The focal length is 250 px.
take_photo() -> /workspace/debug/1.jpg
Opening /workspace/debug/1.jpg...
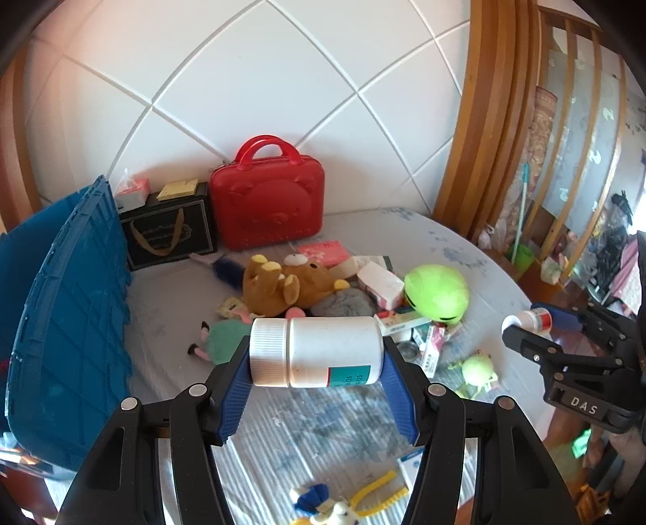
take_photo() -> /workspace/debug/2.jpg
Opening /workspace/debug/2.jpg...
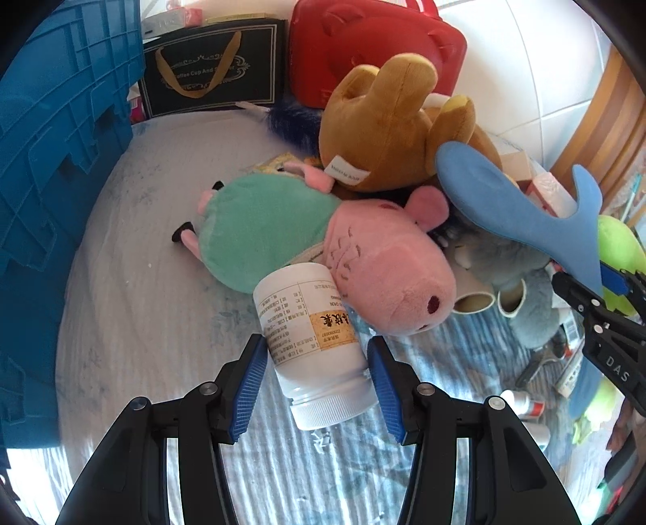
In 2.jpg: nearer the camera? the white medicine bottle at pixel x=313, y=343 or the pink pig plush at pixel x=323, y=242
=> The white medicine bottle.
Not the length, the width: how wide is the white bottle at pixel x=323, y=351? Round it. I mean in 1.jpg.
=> 0.03 m.
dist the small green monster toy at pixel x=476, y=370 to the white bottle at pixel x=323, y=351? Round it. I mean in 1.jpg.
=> 0.45 m.
